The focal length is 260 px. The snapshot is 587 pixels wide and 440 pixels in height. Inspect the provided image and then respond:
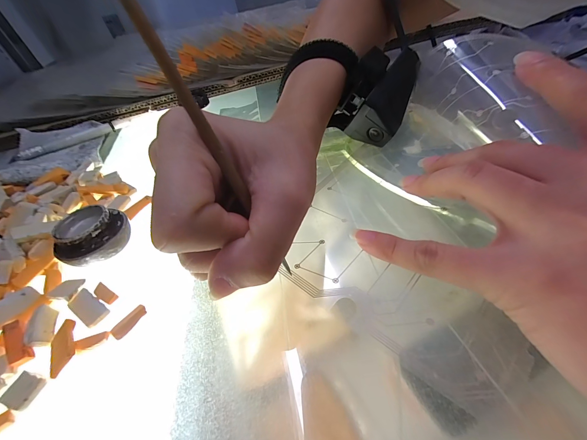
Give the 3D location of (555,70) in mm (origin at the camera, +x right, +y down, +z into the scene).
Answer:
(107, -61, 107)

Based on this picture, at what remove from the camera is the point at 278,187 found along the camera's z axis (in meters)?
0.096

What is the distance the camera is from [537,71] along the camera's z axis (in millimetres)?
113

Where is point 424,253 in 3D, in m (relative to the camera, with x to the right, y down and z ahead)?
(0.051, 0.013, 0.103)

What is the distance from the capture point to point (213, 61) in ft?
1.013

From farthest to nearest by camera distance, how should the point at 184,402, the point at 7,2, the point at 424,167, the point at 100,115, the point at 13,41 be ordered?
the point at 7,2 → the point at 13,41 → the point at 100,115 → the point at 424,167 → the point at 184,402

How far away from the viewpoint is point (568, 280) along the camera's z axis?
0.070 meters

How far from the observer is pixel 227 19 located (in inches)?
23.93

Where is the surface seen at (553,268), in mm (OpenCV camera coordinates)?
(73, 13, 73)

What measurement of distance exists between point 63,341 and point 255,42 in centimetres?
33.8

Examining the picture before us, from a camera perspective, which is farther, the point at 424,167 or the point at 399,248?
the point at 424,167

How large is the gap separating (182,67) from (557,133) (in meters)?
0.341

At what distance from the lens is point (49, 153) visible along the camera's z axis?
258mm

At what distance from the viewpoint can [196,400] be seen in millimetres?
95

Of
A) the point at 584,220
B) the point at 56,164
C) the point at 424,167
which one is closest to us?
the point at 584,220

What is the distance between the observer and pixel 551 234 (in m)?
0.077

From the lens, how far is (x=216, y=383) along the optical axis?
98mm

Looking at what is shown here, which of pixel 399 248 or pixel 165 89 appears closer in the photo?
pixel 399 248

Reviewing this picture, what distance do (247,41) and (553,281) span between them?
35.5 cm

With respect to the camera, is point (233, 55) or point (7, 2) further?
point (7, 2)

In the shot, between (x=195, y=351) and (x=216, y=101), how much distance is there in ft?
0.935

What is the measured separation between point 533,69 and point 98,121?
38.5cm

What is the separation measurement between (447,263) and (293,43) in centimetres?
32.9
